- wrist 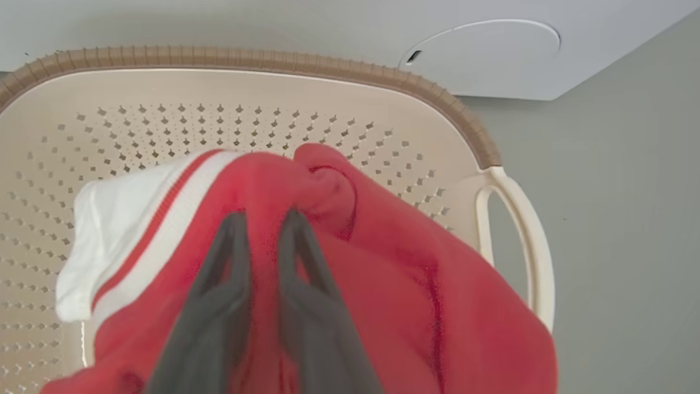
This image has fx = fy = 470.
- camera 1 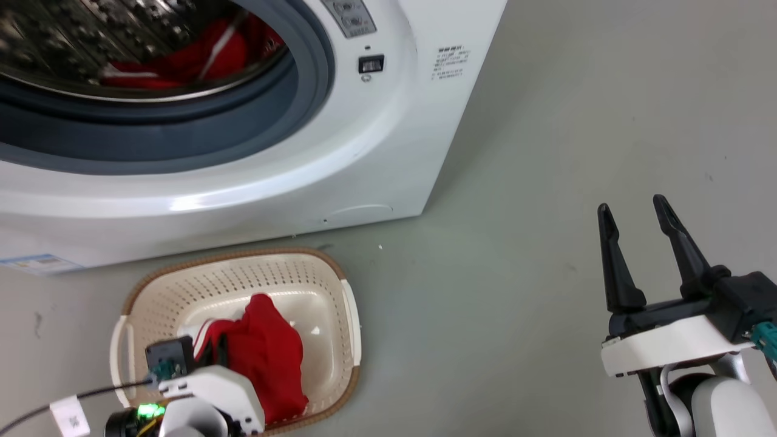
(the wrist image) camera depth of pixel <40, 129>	26.2 centimetres
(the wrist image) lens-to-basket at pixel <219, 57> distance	26.6 centimetres
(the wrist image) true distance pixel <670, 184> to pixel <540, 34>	26.4 centimetres
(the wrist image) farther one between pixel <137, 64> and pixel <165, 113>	Pixel <165, 113>
